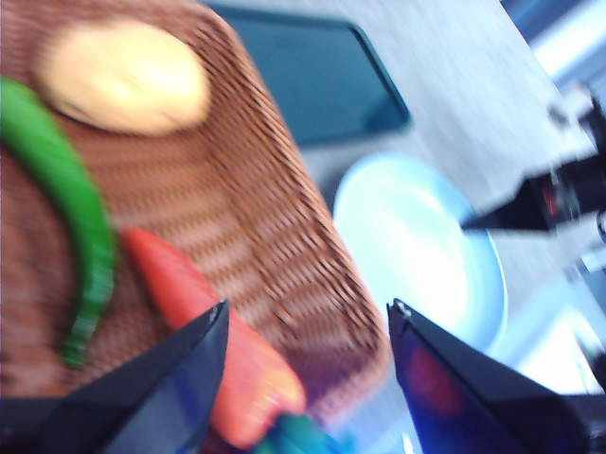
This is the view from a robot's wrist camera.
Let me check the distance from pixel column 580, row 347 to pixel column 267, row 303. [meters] Somewhere around 0.406m.
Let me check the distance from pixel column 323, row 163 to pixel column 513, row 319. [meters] Somewhere around 0.258m.
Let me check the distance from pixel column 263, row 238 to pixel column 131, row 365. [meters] Somewhere around 0.218m.
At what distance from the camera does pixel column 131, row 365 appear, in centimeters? It's roughly 7.8cm from the lens.
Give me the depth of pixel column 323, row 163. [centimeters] Pixel column 323, row 163 sits about 40.2cm away.
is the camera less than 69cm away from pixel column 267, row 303 Yes
